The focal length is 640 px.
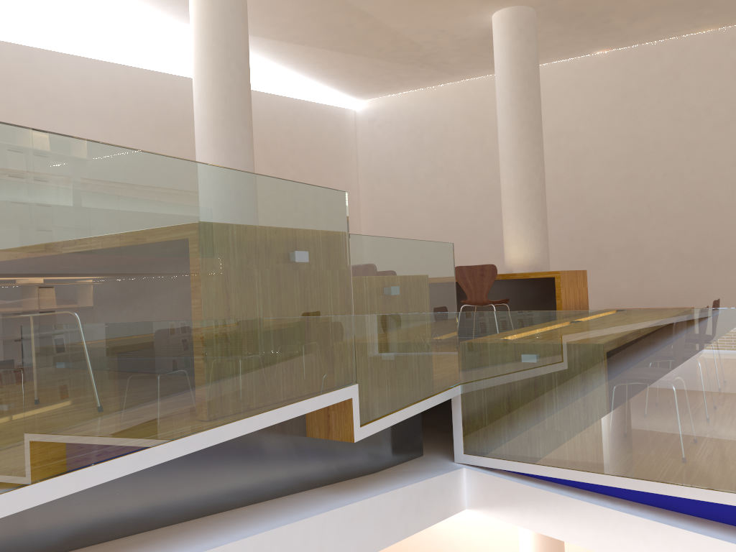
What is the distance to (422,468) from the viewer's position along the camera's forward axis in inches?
129

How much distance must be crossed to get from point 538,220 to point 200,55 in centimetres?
336

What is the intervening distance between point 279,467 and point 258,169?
553 cm

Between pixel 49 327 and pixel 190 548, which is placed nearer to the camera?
pixel 49 327

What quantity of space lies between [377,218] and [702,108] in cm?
423

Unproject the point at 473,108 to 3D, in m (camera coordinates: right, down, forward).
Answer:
(1.36, -2.16, 8.22)

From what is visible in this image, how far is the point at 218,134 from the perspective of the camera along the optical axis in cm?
459

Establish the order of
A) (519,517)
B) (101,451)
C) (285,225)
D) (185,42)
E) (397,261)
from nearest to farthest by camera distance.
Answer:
1. (101,451)
2. (285,225)
3. (397,261)
4. (519,517)
5. (185,42)

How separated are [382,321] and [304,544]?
975 millimetres

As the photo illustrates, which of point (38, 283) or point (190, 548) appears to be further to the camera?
point (190, 548)

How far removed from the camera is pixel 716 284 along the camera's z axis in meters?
6.70

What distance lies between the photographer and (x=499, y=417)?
3.31m

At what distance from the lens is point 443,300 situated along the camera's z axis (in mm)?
3325

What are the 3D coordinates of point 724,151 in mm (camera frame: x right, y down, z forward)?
(3719, -1300, 6643)

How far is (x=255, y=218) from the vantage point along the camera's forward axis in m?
2.04

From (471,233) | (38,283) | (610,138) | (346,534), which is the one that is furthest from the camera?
(471,233)

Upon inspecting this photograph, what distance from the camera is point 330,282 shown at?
2.41 meters

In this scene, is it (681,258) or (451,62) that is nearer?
(681,258)

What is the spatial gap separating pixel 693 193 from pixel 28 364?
6.97 meters

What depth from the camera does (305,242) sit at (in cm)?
227

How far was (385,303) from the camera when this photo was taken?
2.78 meters

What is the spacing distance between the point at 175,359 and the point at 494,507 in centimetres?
219

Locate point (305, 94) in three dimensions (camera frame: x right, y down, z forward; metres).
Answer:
(-0.83, -2.43, 8.53)
